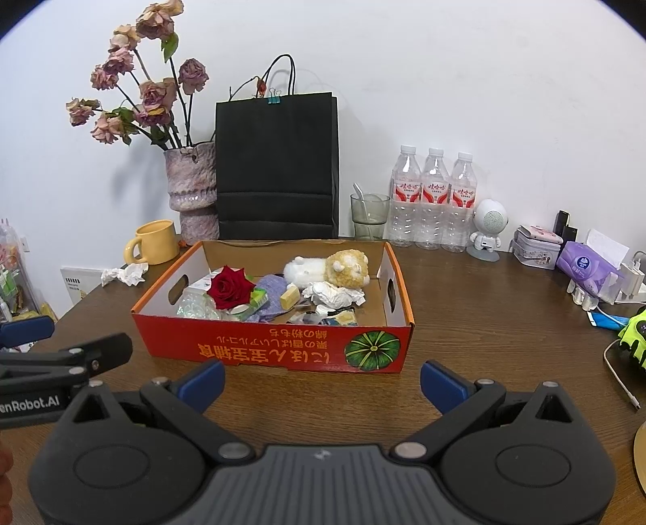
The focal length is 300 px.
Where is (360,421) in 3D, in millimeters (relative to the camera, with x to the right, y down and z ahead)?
(35, 129, 277)

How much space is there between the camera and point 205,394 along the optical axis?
0.105 m

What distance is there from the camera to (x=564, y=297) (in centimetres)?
46.8

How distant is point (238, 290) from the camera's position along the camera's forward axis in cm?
36.3

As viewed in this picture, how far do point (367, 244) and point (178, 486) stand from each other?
1.539 ft

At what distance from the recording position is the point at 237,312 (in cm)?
37.1

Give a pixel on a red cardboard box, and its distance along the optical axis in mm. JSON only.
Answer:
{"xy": [283, 349], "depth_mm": 317}

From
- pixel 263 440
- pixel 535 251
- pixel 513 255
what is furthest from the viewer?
pixel 513 255

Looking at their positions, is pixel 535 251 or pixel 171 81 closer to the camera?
pixel 171 81

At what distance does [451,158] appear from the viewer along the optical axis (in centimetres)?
58.3

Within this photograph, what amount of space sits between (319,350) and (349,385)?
5.3 centimetres

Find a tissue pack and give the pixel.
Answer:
[586,269]

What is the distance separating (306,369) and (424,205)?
445 millimetres

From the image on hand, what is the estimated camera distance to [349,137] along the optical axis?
602 millimetres

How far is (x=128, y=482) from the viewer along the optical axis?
38mm

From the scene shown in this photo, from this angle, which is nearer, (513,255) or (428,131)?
(428,131)

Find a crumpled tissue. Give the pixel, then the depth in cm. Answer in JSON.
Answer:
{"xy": [123, 274], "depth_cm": 52.7}

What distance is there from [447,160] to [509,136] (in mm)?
172

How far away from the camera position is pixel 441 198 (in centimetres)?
58.1

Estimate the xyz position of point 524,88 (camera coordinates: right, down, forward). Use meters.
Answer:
(0.456, -0.462, 0.452)
